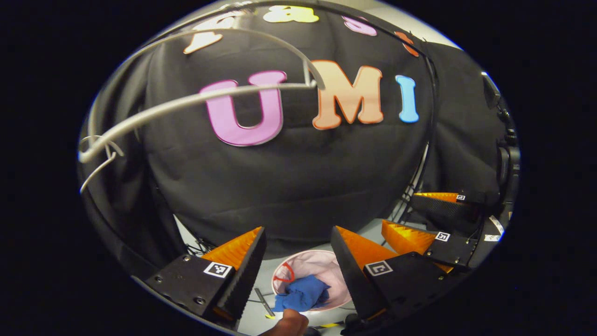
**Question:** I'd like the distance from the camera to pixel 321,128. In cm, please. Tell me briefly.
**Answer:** The distance between the lens and pixel 321,128 is 49.2 cm.

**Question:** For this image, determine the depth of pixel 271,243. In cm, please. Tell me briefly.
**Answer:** The estimated depth of pixel 271,243 from the camera is 67.7 cm.

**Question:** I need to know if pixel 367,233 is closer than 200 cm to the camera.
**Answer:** Yes

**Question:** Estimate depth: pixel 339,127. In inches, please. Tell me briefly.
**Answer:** The distance between the lens and pixel 339,127 is 19.9 in.

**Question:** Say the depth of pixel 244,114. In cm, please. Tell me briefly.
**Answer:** The distance from the camera to pixel 244,114 is 42.4 cm.

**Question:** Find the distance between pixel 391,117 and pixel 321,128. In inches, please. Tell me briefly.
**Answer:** From pixel 391,117 to pixel 321,128 it is 13.3 in.

